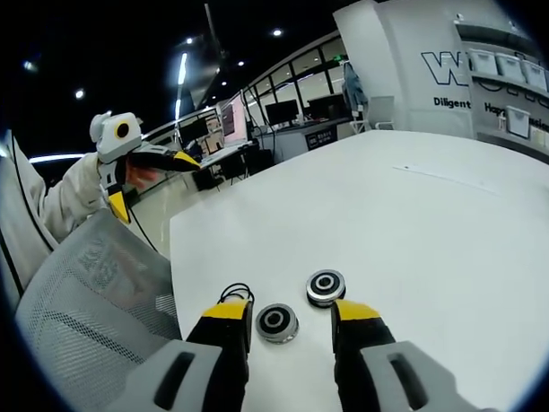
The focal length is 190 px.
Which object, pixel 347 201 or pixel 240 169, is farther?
pixel 240 169

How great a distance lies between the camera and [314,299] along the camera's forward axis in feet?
0.568

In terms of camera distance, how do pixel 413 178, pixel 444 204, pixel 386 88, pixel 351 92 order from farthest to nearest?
pixel 351 92 → pixel 386 88 → pixel 413 178 → pixel 444 204

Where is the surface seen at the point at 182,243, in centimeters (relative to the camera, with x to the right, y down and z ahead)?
(-21.6, 8.6, 40.2)

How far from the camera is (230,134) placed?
2.981 feet

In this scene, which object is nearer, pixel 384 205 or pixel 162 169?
pixel 162 169

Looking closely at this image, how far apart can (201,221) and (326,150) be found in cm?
57.4

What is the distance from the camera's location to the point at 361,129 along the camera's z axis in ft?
7.210

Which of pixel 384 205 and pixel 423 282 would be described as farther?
pixel 384 205

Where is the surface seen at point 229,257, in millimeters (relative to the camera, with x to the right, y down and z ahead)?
(-77, 85, 306)

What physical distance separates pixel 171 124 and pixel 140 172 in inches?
237.16

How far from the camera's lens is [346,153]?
65.4 cm

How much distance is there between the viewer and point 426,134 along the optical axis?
0.687m

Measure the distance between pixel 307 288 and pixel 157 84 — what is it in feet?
14.851

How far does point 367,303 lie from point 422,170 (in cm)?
39.6

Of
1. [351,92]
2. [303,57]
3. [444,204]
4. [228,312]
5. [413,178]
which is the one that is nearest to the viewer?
[228,312]

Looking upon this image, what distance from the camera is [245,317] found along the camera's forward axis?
0.087m

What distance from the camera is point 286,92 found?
4.099 m

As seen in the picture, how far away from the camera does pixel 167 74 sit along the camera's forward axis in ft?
8.820

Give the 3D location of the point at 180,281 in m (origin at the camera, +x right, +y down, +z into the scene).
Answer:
(-0.163, 0.127, 0.280)

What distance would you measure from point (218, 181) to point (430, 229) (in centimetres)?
410.3

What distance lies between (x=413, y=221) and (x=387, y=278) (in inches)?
4.80

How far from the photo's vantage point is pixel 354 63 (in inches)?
71.80
